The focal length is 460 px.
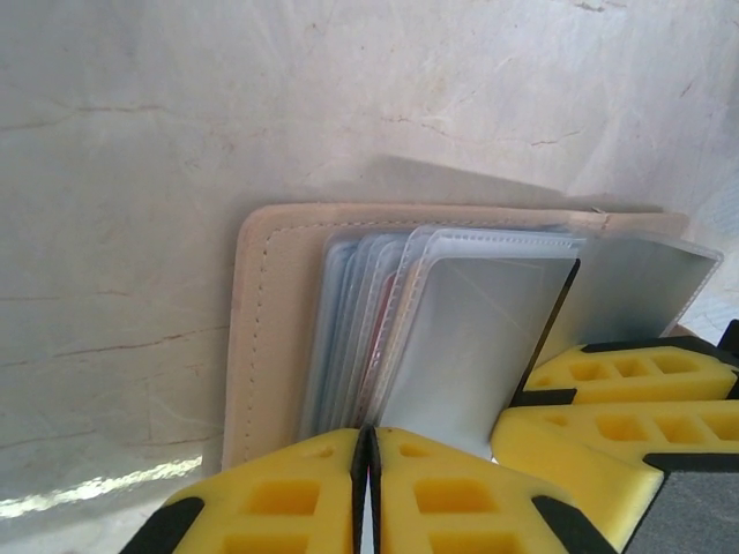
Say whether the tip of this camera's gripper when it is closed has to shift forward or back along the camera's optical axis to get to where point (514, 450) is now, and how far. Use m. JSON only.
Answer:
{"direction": "forward", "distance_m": 0.027}

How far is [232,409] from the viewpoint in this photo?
0.083 m

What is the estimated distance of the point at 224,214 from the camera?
0.223ft

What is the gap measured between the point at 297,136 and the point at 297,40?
1.3 centimetres

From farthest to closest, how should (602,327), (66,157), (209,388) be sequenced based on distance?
(602,327) → (209,388) → (66,157)

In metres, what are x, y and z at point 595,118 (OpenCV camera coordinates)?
(0.056, -0.039, 0.109)

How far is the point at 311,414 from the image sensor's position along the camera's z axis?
0.303 feet

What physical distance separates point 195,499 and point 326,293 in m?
0.038

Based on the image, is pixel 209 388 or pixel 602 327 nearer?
pixel 209 388

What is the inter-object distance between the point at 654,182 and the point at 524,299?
0.070 m

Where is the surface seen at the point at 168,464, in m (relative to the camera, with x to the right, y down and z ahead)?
(-0.036, 0.034, 0.083)

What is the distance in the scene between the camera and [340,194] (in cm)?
7.8

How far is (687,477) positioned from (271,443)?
86mm

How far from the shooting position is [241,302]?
0.245 feet

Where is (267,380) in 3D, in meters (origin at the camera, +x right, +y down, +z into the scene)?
(-0.018, 0.019, 0.085)

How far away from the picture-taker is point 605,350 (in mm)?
143

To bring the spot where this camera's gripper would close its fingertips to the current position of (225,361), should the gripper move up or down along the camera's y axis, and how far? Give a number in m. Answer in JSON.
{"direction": "up", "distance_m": 0.020}

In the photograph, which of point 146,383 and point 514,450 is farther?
point 514,450

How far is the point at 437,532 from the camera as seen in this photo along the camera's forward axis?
5.5cm

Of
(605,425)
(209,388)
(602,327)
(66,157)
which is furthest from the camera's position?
(602,327)

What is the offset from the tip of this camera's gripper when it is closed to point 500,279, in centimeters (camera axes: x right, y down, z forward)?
(3.0, -3.5, 0.7)

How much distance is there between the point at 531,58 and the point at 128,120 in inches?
2.94

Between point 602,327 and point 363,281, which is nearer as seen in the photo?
point 363,281

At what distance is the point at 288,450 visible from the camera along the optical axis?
0.076 m

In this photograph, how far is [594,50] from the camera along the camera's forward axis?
9.8cm

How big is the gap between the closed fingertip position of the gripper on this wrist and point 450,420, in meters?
0.029

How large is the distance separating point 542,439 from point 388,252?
0.224 ft
